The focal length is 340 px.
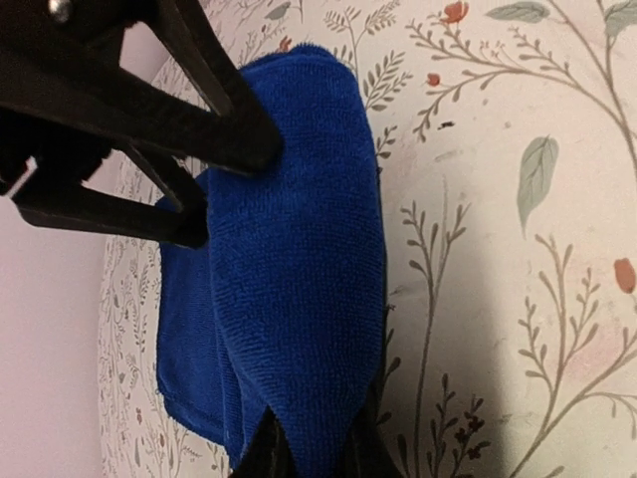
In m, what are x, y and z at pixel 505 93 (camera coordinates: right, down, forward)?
(0.057, -0.043, 0.086)

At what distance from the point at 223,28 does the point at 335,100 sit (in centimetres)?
27.4

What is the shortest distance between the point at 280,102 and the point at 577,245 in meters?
0.087

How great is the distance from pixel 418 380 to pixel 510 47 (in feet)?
0.353

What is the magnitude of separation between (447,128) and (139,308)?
0.288 metres

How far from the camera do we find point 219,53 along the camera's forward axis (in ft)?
0.258

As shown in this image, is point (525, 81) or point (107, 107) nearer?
point (107, 107)

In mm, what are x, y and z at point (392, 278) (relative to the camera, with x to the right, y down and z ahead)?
(24, 14, 103)

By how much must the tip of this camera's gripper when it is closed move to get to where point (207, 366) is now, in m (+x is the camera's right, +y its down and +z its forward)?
(-0.054, 0.015, 0.061)

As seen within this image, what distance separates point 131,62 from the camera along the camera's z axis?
504 mm

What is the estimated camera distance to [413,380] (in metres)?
0.090

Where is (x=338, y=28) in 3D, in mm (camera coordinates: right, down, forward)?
(12, -104, 151)

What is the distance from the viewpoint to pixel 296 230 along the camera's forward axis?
0.261 feet

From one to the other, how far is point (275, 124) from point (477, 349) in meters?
0.080

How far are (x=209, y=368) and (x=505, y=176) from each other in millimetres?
150

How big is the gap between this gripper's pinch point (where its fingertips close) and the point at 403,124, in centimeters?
9.7

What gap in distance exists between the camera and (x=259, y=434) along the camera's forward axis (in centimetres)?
6.6

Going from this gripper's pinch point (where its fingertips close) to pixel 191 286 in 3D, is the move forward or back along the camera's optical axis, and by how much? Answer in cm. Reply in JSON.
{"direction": "forward", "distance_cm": 8.8}

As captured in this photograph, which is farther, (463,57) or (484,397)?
(463,57)

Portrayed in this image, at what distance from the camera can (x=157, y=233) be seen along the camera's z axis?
11.7 cm

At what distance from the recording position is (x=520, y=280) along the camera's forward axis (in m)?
0.075

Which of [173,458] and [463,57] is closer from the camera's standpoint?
[463,57]

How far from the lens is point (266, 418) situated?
0.070m

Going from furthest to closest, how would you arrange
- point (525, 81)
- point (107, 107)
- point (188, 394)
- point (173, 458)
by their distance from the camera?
point (173, 458) → point (188, 394) → point (525, 81) → point (107, 107)

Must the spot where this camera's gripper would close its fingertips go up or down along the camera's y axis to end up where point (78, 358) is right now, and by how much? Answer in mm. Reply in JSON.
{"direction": "down", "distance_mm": 139}

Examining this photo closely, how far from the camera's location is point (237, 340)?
0.247ft

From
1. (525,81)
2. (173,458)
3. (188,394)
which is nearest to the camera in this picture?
(525,81)
